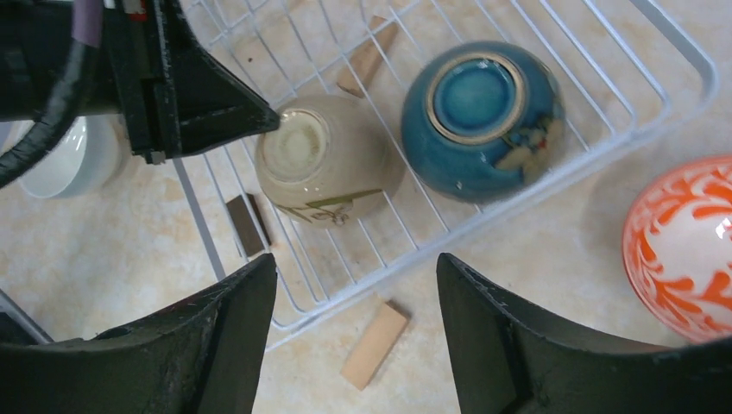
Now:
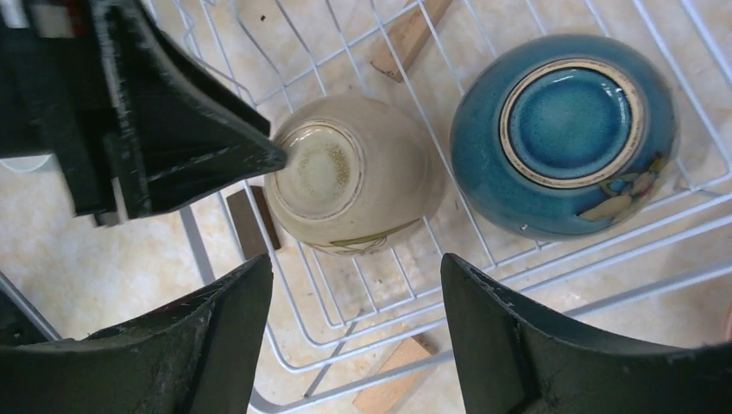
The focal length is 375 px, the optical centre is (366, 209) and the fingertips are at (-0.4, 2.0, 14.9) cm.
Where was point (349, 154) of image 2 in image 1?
[318, 130]
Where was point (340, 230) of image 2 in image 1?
[313, 192]
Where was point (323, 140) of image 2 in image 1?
[299, 122]
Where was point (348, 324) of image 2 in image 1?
[331, 299]
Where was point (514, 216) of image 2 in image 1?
[451, 178]
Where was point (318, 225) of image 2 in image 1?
[296, 188]
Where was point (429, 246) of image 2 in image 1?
[395, 225]
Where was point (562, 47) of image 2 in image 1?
[467, 48]
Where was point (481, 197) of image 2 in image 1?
[425, 169]
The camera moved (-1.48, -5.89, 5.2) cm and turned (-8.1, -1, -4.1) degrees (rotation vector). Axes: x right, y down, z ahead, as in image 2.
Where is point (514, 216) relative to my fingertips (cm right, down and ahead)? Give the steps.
Same point in image 1: (451, 178)
Lens distortion: small
Without the rotation = (451, 178) rotated by (8.1, 1, 4.1) degrees = (464, 130)
Shift in y = 130 − 216 = -86 px
Pixels from centre = 130 − 209 = -79 px
Depth = (focal length × move down − pixels from centre × move ahead) ÷ shift = (375 × (-5.89) − (-79) × 5.2) ÷ (-86) = (-2208.75 − (-410.8)) ÷ (-86) = -1797.95 ÷ (-86) = 20.9 cm
Right of the camera = (x − centre x) × depth ÷ focal length = (514 − 366) × 20.9 ÷ 375 = 8.2 cm
Down from the camera = (y − centre y) × depth ÷ focal length = (216 − 209) × 20.9 ÷ 375 = 0.4 cm
Offset = (right, down, depth) − fingertips = (8.2, 0.4, 20.9) − (-0.4, 2.0, 14.9) = (8.6, -1.6, 6.0) cm
Between the fingers? no
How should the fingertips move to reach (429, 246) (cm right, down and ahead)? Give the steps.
Same point in image 1: (395, 225)
Lens distortion: small
Without the rotation = (395, 225) rotated by (8.1, 1, 4.1) degrees = (402, 174)
Shift in y = 174 − 246 = -72 px
Pixels from centre = 174 − 209 = -35 px
Depth = (focal length × move down − pixels from centre × move ahead) ÷ shift = (375 × (-5.89) − (-35) × 5.2) ÷ (-72) = (-2208.75 − (-182)) ÷ (-72) = -2026.75 ÷ (-72) = 28.1 cm
Right of the camera = (x − centre x) × depth ÷ focal length = (429 − 366) × 28.1 ÷ 375 = 4.7 cm
Down from the camera = (y − centre y) × depth ÷ focal length = (246 − 209) × 28.1 ÷ 375 = 2.8 cm
Offset = (right, down, depth) − fingertips = (4.7, 2.8, 28.1) − (-0.4, 2.0, 14.9) = (5.1, 0.8, 13.2) cm
Between the fingers? no
